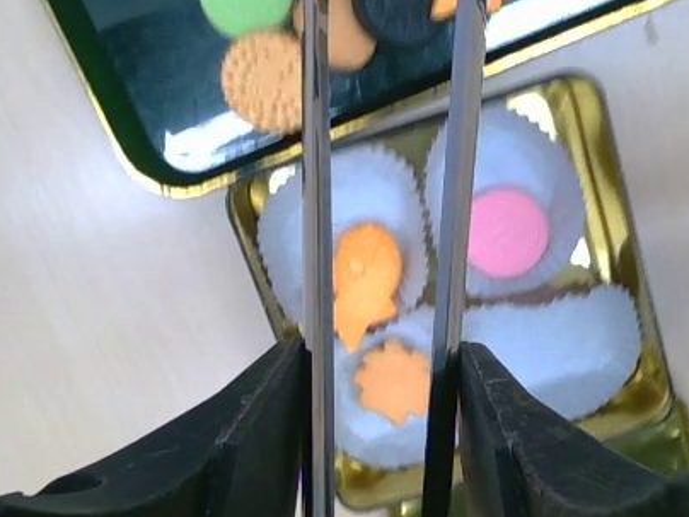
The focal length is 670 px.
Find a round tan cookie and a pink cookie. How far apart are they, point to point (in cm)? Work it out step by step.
Round tan cookie: at (261, 65), depth ≈ 30.4 cm
Pink cookie: at (509, 232), depth ≈ 33.1 cm
Gap across the image ≈ 13.9 cm
Depth gap = 33.1 - 30.4 = 2.7 cm
Straight-line distance = sqrt(gap across the image^2 + depth gap^2) = sqrt(13.9^2 + 2.7^2) = 14.2 cm
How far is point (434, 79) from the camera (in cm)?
32.5
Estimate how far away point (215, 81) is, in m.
0.323
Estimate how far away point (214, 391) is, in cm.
36.4
